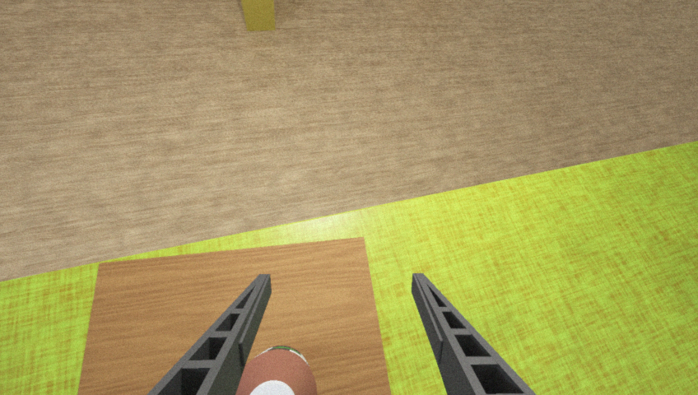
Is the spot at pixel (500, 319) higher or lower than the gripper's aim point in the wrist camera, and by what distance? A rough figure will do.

down 171 millimetres

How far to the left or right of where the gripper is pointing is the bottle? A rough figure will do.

left 42 millimetres

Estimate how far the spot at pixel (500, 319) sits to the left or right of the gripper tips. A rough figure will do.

right 191 millimetres

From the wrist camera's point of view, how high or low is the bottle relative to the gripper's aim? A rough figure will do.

down 84 millimetres

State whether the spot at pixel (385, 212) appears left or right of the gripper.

right

